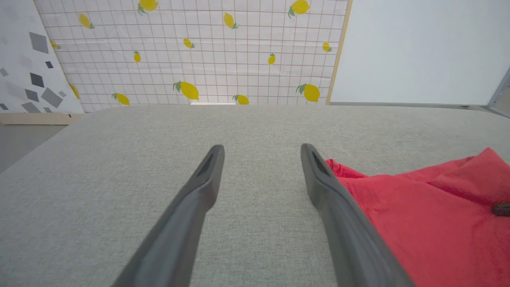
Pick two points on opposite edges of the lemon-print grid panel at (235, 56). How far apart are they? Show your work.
True size ≈ 125.1 cm
Opposite edges: (57, 56), (335, 56)
Size in the image = 335 - 57 = 278 px
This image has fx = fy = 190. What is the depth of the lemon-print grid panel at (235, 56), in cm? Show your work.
Distance = focal length · true size / size in the image = 190 · 125.1 / 278 = 85.5 cm
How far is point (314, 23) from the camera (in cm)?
78.1
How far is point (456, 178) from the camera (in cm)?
21.6
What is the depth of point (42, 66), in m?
0.856
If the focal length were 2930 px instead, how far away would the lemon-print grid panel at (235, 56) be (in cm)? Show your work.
Distance = focal length · true size / size in the image = 2930 · 125.1 / 278 = 1318.5 cm
